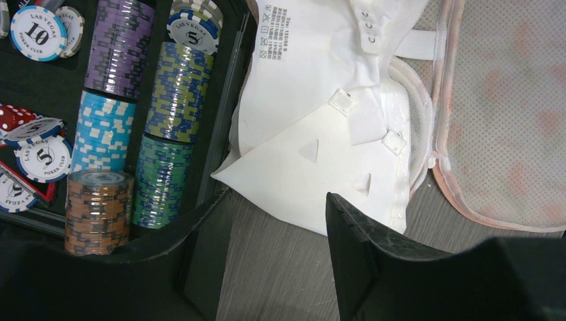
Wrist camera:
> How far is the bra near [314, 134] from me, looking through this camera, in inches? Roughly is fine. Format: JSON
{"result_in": 9}
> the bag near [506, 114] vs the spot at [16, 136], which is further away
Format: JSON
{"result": "bag near [506, 114]"}
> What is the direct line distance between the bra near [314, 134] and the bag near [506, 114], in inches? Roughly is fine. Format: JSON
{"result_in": 7}
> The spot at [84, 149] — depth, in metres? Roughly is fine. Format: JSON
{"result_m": 0.21}
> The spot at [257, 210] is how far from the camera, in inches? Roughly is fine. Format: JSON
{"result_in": 11}
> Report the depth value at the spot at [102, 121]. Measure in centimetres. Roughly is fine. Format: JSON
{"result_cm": 21}
